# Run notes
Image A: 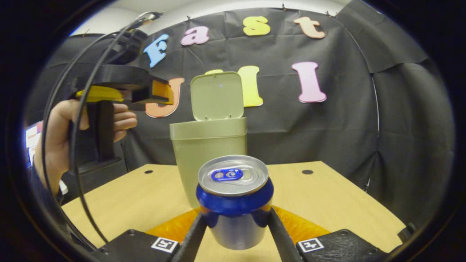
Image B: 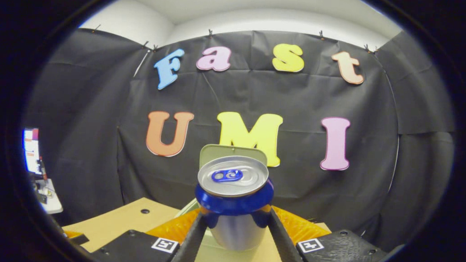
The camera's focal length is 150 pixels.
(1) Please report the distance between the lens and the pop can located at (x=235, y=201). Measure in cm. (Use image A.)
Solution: 8.7 cm
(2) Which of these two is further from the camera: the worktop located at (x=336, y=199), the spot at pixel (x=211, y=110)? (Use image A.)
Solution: the spot at pixel (x=211, y=110)
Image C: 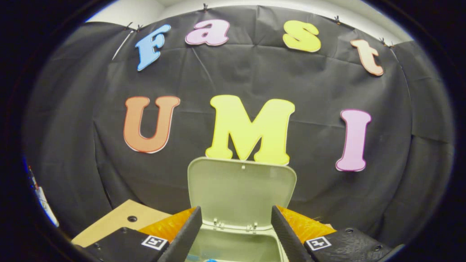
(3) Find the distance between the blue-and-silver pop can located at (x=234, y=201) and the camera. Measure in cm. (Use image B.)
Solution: 8.6 cm
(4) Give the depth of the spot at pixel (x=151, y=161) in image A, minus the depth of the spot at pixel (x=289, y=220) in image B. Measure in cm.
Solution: 81.5 cm
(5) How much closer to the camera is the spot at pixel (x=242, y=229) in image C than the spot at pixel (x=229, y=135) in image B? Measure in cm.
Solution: 50.6 cm
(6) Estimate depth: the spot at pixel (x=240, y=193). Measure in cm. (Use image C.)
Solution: 22.7 cm
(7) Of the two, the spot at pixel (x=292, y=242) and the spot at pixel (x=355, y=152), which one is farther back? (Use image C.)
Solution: the spot at pixel (x=355, y=152)
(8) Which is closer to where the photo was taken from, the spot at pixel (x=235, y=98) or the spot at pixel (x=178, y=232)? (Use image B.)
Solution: the spot at pixel (x=178, y=232)
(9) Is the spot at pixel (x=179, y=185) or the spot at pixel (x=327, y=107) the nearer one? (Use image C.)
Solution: the spot at pixel (x=327, y=107)
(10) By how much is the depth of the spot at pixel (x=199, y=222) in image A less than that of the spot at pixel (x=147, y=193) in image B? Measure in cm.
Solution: 67.0 cm
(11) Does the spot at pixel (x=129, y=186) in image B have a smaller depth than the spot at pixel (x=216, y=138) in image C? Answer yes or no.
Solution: no
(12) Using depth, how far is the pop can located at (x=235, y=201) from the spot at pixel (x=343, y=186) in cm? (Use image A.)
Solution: 53.9 cm
